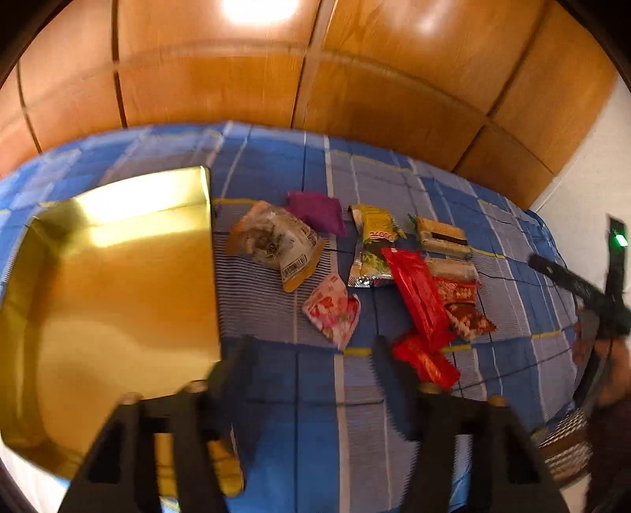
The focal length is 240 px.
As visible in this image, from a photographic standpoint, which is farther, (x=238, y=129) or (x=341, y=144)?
(x=341, y=144)

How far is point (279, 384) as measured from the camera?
6.91 inches

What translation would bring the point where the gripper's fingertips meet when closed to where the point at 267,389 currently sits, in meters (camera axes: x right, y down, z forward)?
(-0.035, 0.054, 0.040)

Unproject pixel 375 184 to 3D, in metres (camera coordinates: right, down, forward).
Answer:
(0.094, -0.137, 0.342)

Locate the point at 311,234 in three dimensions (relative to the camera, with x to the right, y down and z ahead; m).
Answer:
(-0.001, -0.039, 0.231)

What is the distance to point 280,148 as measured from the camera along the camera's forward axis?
13.19 inches

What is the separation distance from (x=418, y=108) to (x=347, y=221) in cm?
31.0

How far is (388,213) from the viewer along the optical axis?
270 millimetres

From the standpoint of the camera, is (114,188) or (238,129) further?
(238,129)

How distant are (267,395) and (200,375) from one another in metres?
0.06

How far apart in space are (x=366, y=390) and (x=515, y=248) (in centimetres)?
45.4

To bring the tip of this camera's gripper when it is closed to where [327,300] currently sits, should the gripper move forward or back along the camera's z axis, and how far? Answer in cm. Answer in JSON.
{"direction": "forward", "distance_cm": 6.9}

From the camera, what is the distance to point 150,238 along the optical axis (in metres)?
0.21

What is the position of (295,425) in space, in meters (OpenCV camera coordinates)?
(-0.014, 0.115, 0.160)

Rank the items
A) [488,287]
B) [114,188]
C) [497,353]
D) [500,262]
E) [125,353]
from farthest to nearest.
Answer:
[500,262], [488,287], [497,353], [114,188], [125,353]

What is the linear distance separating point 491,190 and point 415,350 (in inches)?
21.90

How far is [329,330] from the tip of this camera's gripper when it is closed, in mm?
70

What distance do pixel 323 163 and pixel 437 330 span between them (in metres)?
0.28

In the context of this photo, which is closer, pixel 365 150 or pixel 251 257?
pixel 251 257

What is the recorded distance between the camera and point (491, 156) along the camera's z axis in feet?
1.37

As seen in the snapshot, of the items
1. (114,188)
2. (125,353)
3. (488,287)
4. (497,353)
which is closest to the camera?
(125,353)

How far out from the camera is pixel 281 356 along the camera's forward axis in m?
0.19

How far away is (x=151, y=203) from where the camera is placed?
0.723ft

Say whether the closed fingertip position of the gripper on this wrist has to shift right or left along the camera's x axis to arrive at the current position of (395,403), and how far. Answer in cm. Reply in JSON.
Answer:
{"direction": "right", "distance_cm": 3.0}

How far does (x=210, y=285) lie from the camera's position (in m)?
0.21

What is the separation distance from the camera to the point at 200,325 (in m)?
0.19

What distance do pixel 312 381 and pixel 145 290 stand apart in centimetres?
17.3
